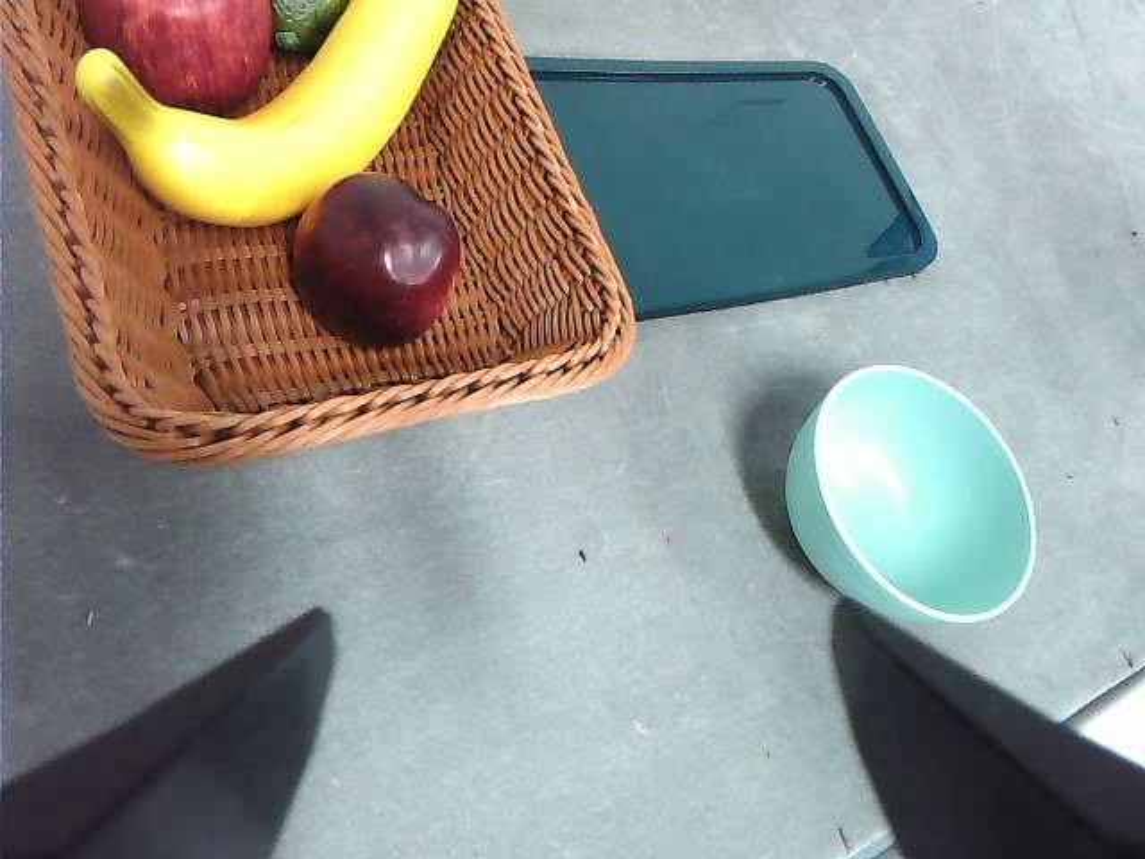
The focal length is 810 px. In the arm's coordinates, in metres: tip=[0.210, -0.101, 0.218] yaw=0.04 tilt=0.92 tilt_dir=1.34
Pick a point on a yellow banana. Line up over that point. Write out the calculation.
Yellow banana: at (247, 170)
Where the gripper would land: (404, 782)
Offset right in the picture ≈ -0.087 m
Offset up in the picture ≈ 0.197 m
Picture right, in the arm's axes = (cos(yaw), sin(yaw)) = (cos(0.04), sin(0.04)) = (0.999, 0.040)
Picture up, in the arm's axes = (-sin(yaw), cos(yaw)) = (-0.040, 0.999)
Move = offset right × picture right + offset up × picture up = -0.087 × (0.999, 0.040) + 0.197 × (-0.040, 0.999) = (-0.095, 0.193) m
Goal = tip + move = (0.210, -0.101) + (-0.095, 0.193) = (0.115, 0.092) m
Distance to move = √((-0.095)² + 0.193²) = 0.215 m
Lined up before moving (within 0.02 m)? 0.215 ≥ 0.02, so no
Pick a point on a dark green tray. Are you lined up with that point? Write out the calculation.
Dark green tray: at (745, 183)
Where the gripper would land: (404, 782)
Offset right in the picture ≈ 0.163 m
Offset up in the picture ≈ 0.329 m
Picture right, in the arm's axes = (cos(yaw), sin(yaw)) = (cos(0.04), sin(0.04)) = (0.999, 0.040)
Picture up, in the arm's axes = (-sin(yaw), cos(yaw)) = (-0.040, 0.999)
Move = offset right × picture right + offset up × picture up = 0.163 × (0.999, 0.040) + 0.329 × (-0.040, 0.999) = (0.150, 0.335) m
Goal = tip + move = (0.210, -0.101) + (0.150, 0.335) = (0.360, 0.234) m
Distance to move = √(0.150² + 0.335²) = 0.367 m
Lined up (within 0.02 m)? 0.367 ≥ 0.02, so no
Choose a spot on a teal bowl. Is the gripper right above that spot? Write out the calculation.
Teal bowl: at (907, 496)
Where the gripper would land: (404, 782)
Offset right in the picture ≈ 0.250 m
Offset up in the picture ≈ 0.147 m
Picture right, in the arm's axes = (cos(yaw), sin(yaw)) = (cos(0.04), sin(0.04)) = (0.999, 0.040)
Picture up, in the arm's axes = (-sin(yaw), cos(yaw)) = (-0.040, 0.999)
Move = offset right × picture right + offset up × picture up = 0.250 × (0.999, 0.040) + 0.147 × (-0.040, 0.999) = (0.244, 0.157) m
Goal = tip + move = (0.210, -0.101) + (0.244, 0.157) = (0.454, 0.056) m
Distance to move = √(0.244² + 0.157²) = 0.290 m
Lined up (within 0.02 m)? 0.290 ≥ 0.02, so no
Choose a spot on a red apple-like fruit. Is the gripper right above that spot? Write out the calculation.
Red apple-like fruit: at (376, 246)
Where the gripper would land: (404, 782)
Offset right in the picture ≈ -0.038 m
Offset up in the picture ≈ 0.168 m
Picture right, in the arm's axes = (cos(yaw), sin(yaw)) = (cos(0.04), sin(0.04)) = (0.999, 0.040)
Picture up, in the arm's axes = (-sin(yaw), cos(yaw)) = (-0.040, 0.999)
Move = offset right × picture right + offset up × picture up = -0.038 × (0.999, 0.040) + 0.168 × (-0.040, 0.999) = (-0.045, 0.166) m
Goal = tip + move = (0.210, -0.101) + (-0.045, 0.166) = (0.165, 0.065) m
Distance to move = √((-0.045)² + 0.166²) = 0.172 m
Lined up (within 0.02 m)? 0.172 ≥ 0.02, so no
